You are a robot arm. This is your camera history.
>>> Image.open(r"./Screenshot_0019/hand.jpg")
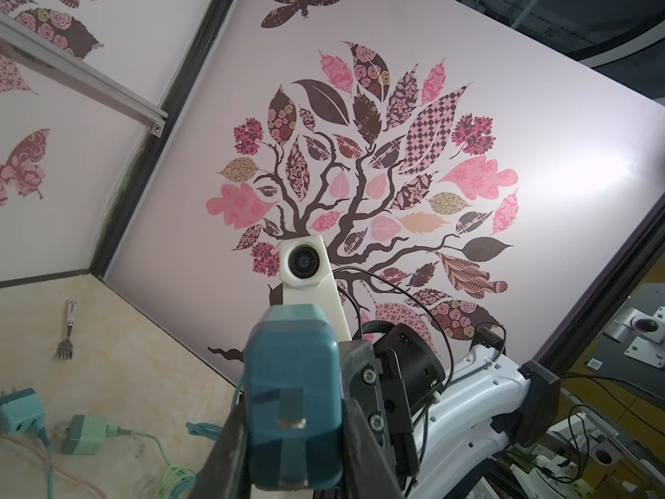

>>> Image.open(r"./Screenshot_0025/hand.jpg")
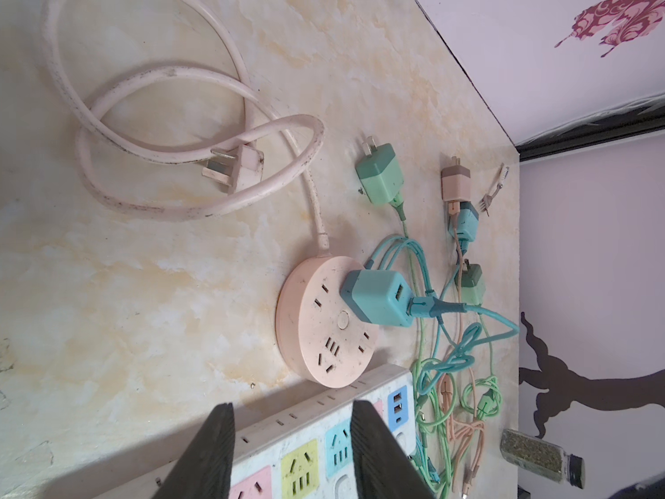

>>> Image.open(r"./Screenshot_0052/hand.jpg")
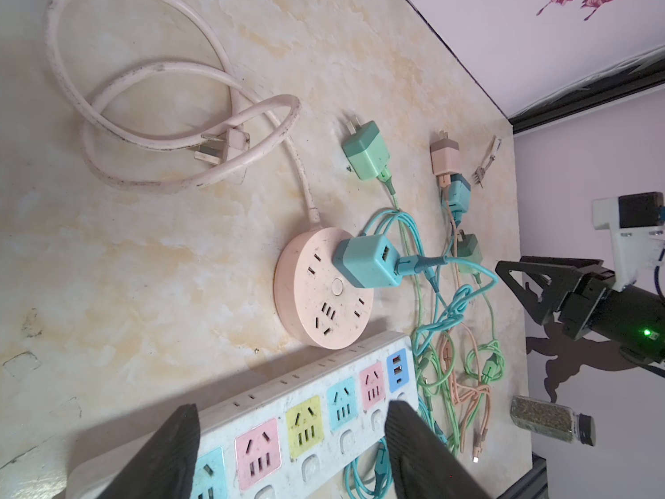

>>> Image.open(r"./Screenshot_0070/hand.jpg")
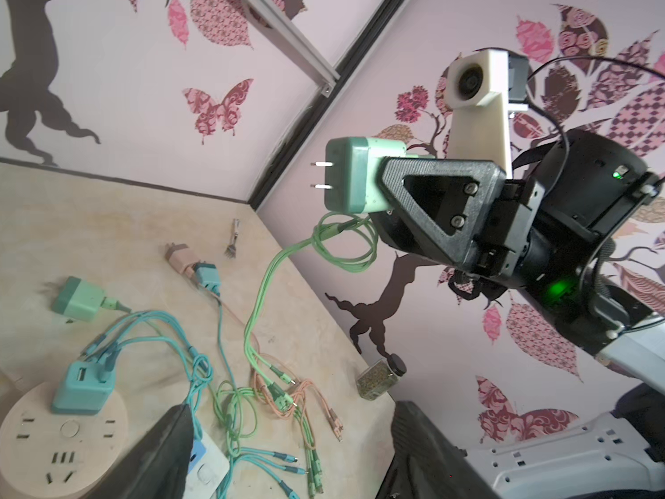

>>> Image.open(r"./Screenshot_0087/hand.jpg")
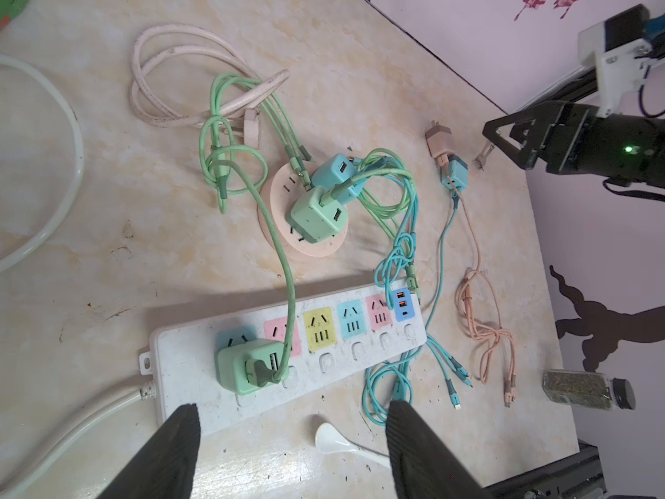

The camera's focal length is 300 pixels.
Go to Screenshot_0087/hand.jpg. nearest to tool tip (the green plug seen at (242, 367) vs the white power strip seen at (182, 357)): green plug
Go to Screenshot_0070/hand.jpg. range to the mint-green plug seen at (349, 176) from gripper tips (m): 0.12
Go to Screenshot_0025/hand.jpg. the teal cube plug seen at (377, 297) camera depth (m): 0.22
